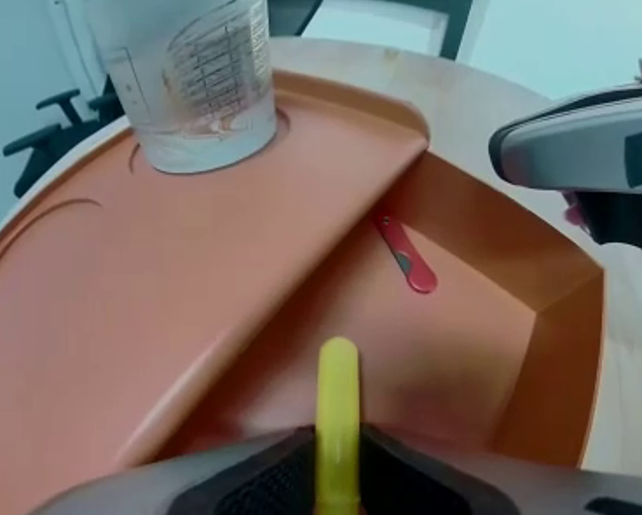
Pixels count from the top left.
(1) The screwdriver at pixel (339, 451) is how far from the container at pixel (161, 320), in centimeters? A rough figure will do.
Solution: 8
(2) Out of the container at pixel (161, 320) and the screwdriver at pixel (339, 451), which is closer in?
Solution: container
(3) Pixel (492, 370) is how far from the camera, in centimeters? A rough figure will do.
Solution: 12
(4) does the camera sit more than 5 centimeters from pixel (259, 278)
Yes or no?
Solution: yes
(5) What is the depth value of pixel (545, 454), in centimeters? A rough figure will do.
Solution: 6
